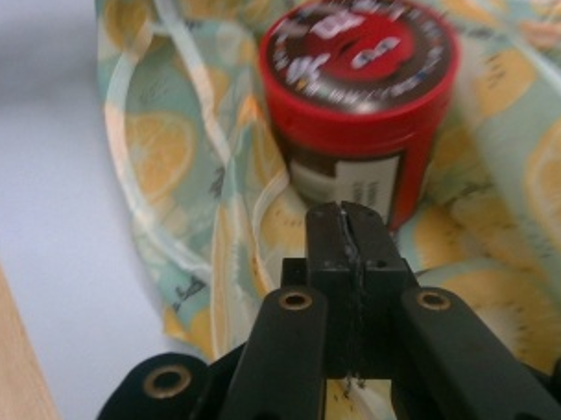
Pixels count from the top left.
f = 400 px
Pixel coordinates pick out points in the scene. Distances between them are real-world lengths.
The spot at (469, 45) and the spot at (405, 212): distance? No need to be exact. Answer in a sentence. Taking depth into account, the spot at (469, 45) and the spot at (405, 212) are 66 mm apart.
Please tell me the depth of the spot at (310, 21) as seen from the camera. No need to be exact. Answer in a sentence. Seen from the camera, the spot at (310, 21) lies at a depth of 134 mm.
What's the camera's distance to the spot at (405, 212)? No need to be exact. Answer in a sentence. The distance from the camera to the spot at (405, 212) is 160 mm.
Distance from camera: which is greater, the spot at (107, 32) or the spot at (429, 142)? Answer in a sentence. Of the spot at (107, 32) and the spot at (429, 142), the one sitting further away is the spot at (107, 32).
